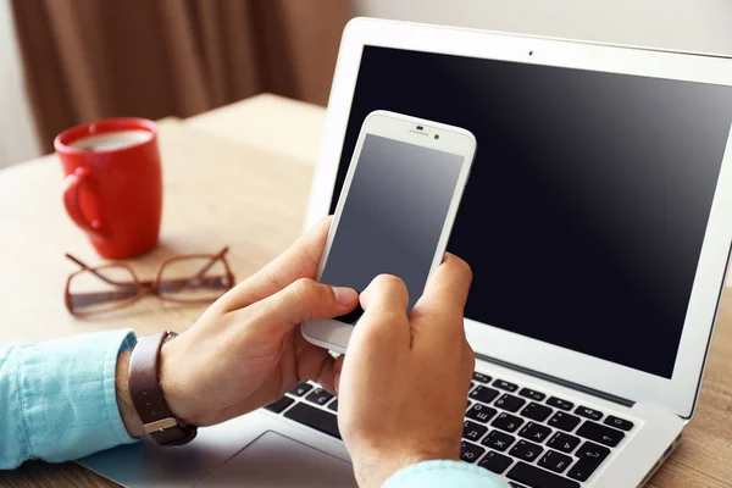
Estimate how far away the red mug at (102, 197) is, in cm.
94.2
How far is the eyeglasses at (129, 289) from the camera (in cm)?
92.5
